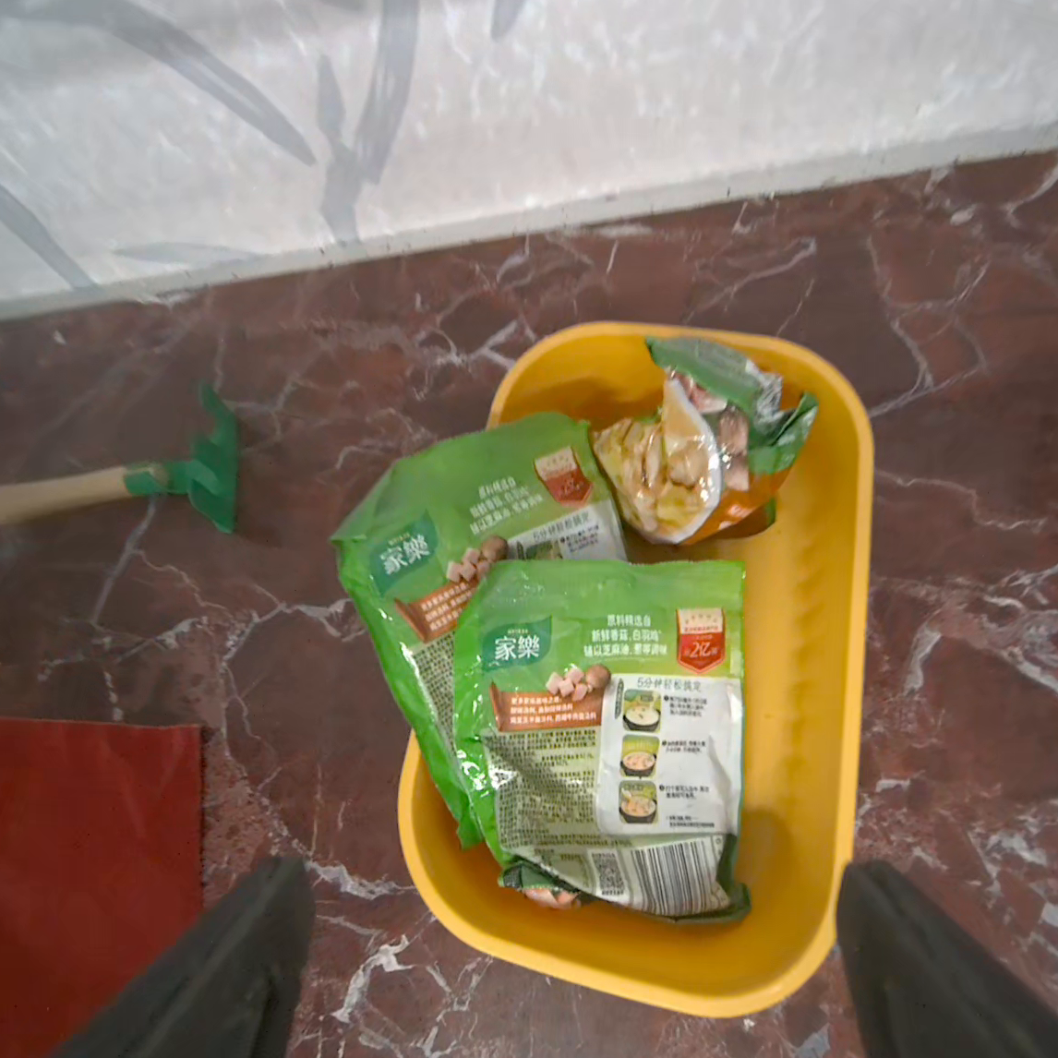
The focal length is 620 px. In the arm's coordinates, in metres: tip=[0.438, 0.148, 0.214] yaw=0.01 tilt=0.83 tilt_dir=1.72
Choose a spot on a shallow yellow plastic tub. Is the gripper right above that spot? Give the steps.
Shallow yellow plastic tub: pixel (691, 968)
Spot straight below the gripper: (636, 819)
Gap right in the image ≈ 0.020 m
Gap up in the image ≈ -0.044 m
Image right, in the arm's axes = (cos(yaw), sin(yaw)) = (cos(0.01), sin(0.01)) = (1.000, 0.010)
Image up, in the arm's axes = (-sin(yaw), cos(yaw)) = (-0.010, 1.000)
Move = gap right × image right + gap up × image up = 0.020 × (1.000, 0.010) + (-0.044) × (-0.010, 1.000) = (0.020, -0.044) m
Target = tip + move = (0.438, 0.148) + (0.020, -0.044) = (0.458, 0.104) m
Length of the move = √(0.020² + (-0.044)²) = 0.048 m
Lined up (within 0.02 m)? 0.048 ≥ 0.02, so no
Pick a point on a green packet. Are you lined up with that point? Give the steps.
Green packet: pixel (599, 653)
Spot straight below the gripper: (636, 819)
Gap right in the image ≈ -0.012 m
Gap up in the image ≈ 0.061 m
Image right, in the arm's axes = (cos(yaw), sin(yaw)) = (cos(0.01), sin(0.01)) = (1.000, 0.010)
Image up, in the arm's axes = (-sin(yaw), cos(yaw)) = (-0.010, 1.000)
Move = gap right × image right + gap up × image up = -0.012 × (1.000, 0.010) + 0.061 × (-0.010, 1.000) = (-0.013, 0.061) m
Target = tip + move = (0.438, 0.148) + (-0.013, 0.061) = (0.425, 0.209) m
Length of the move = √((-0.013)² + 0.061²) = 0.062 m
Lined up (within 0.02 m)? 0.062 ≥ 0.02, so no
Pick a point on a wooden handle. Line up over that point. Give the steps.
Wooden handle: pixel (14, 503)
Spot straight below the gripper: (636, 819)
Gap right in the image ≈ -0.351 m
Gap up in the image ≈ 0.151 m
Image right, in the arm's axes = (cos(yaw), sin(yaw)) = (cos(0.01), sin(0.01)) = (1.000, 0.010)
Image up, in the arm's axes = (-sin(yaw), cos(yaw)) = (-0.010, 1.000)
Move = gap right × image right + gap up × image up = -0.351 × (1.000, 0.010) + 0.151 × (-0.010, 1.000) = (-0.353, 0.147) m
Target = tip + move = (0.438, 0.148) + (-0.353, 0.147) = (0.085, 0.295) m
Length of the move = √((-0.353)² + 0.147²) = 0.382 m
Lined up before moving (within 0.02 m)? 0.382 ≥ 0.02, so no
